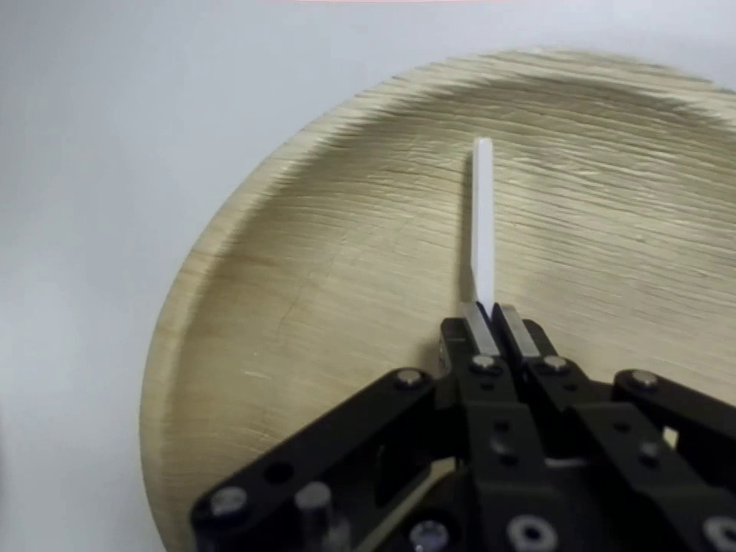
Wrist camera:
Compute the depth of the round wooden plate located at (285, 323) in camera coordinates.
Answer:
Approximately 19.7 cm.
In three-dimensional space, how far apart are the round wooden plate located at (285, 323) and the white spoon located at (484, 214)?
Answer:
Approximately 7.7 cm.
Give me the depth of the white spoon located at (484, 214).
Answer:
Approximately 17.3 cm.
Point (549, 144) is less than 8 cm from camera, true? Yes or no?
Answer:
No.
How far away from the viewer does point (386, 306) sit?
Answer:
Approximately 19.4 cm.
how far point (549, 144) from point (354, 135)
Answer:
Approximately 6.0 cm.
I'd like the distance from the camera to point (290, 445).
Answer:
Approximately 10.0 cm.
